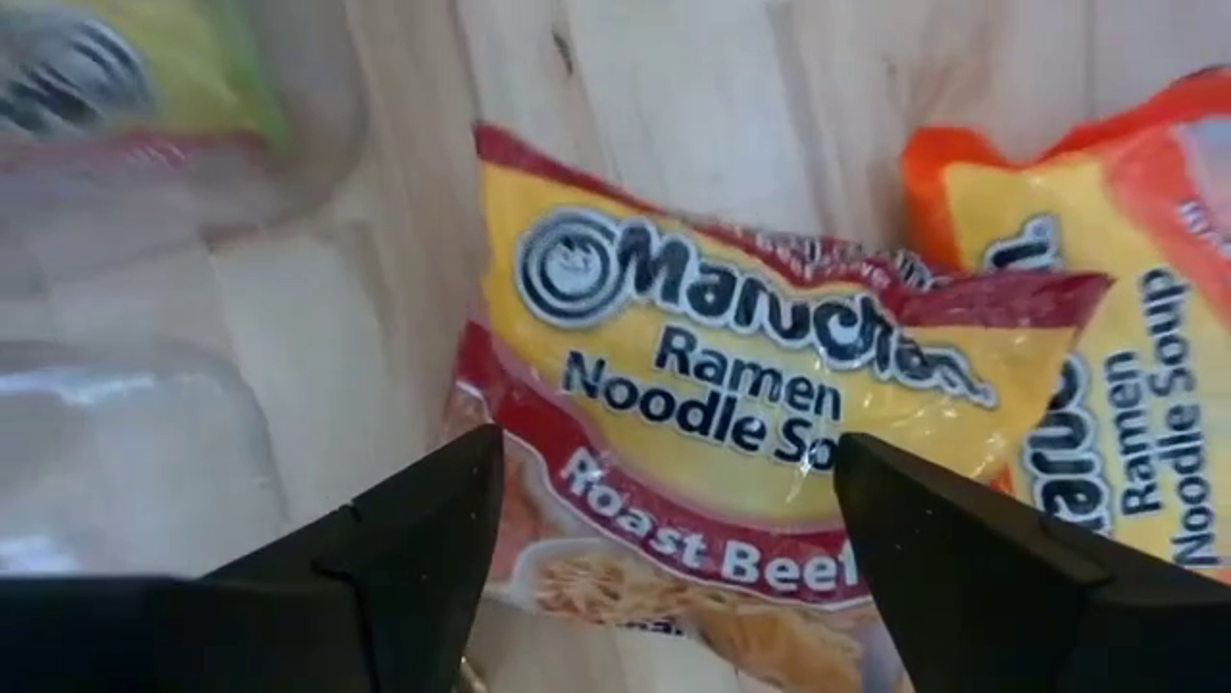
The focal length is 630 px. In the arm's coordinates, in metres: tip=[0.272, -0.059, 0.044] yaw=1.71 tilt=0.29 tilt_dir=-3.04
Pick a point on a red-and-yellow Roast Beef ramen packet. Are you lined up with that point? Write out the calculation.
Red-and-yellow Roast Beef ramen packet: pixel (731, 443)
Spot straight below the gripper: (672, 444)
Gap right in the image ~ 0.011 m
Gap up in the image ~ 0.000 m
Image right, in the arm's axes = (cos(yaw), sin(yaw)) = (cos(1.71), sin(1.71)) = (-0.139, 0.990)
Image up, in the arm's axes = (-sin(yaw), cos(yaw)) = (-0.990, -0.139)
Move = gap right * image right + gap up * image up = 0.011 * (-0.139, 0.990) + 0.000 * (-0.990, -0.139) = (-0.002, 0.011) m
New position = tip + move = (0.272, -0.059) + (-0.002, 0.011) = (0.270, -0.048) m
Distance to move = sqrt((-0.002)**2 + 0.011**2) = 0.011 m
Lined up (within 0.02 m)? 0.011 < 0.02, so yes
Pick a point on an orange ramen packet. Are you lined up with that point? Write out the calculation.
Orange ramen packet: pixel (1097, 366)
Spot straight below the gripper: (672, 444)
Gap right in the image ~ 0.097 m
Gap up in the image ~ 0.013 m
Image right, in the arm's axes = (cos(yaw), sin(yaw)) = (cos(1.71), sin(1.71)) = (-0.139, 0.990)
Image up, in the arm's axes = (-sin(yaw), cos(yaw)) = (-0.990, -0.139)
Move = gap right * image right + gap up * image up = 0.097 * (-0.139, 0.990) + 0.013 * (-0.990, -0.139) = (-0.026, 0.094) m
New position = tip + move = (0.272, -0.059) + (-0.026, 0.094) = (0.246, 0.035) m
Distance to move = sqrt((-0.026)**2 + 0.094**2) = 0.098 m
Lined up (within 0.02 m)? 0.098 >= 0.02, so no
